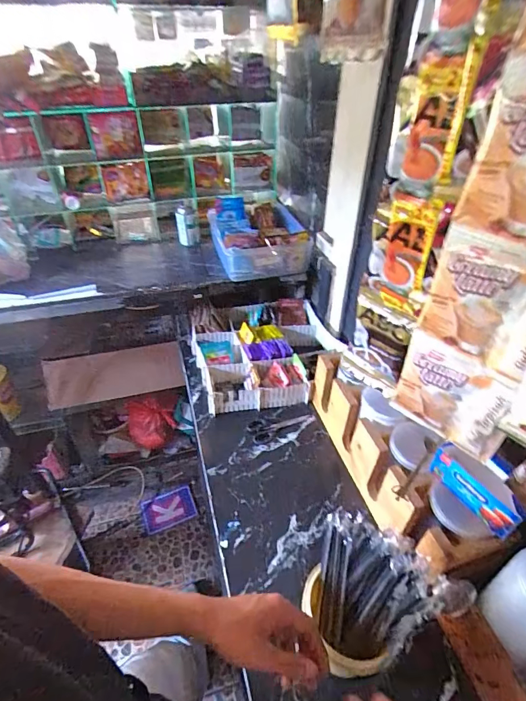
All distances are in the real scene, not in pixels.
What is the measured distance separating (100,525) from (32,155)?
122.6 cm

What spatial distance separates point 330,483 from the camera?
782mm

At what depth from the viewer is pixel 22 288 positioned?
3.314 feet

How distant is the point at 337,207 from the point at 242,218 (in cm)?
31.1

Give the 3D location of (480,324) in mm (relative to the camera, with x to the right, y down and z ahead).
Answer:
(184, -22, 326)

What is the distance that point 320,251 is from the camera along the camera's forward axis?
104.8 centimetres

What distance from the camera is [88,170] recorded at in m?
1.173

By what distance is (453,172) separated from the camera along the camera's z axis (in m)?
0.310

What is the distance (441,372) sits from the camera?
0.377 m

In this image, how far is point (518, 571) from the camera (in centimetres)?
47.7

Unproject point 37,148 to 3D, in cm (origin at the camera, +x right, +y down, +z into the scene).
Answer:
(-63.8, -57.2, 109.5)

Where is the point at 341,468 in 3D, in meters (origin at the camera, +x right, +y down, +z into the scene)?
(0.165, 0.248, 0.808)

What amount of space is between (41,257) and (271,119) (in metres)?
0.818

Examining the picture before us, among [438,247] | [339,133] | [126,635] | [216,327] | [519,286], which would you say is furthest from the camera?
[216,327]

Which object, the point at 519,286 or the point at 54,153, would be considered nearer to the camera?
the point at 519,286

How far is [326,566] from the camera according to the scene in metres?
0.533

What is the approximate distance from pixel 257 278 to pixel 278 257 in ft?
0.261

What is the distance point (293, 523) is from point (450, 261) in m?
0.576

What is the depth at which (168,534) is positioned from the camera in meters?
1.386

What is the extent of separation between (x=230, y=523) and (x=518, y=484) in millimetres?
544

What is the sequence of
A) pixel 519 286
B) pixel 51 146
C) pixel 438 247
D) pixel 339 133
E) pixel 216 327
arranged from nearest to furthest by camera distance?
pixel 519 286, pixel 438 247, pixel 339 133, pixel 216 327, pixel 51 146

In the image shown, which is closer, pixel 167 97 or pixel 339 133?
pixel 339 133

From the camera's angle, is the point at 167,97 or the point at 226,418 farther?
the point at 167,97
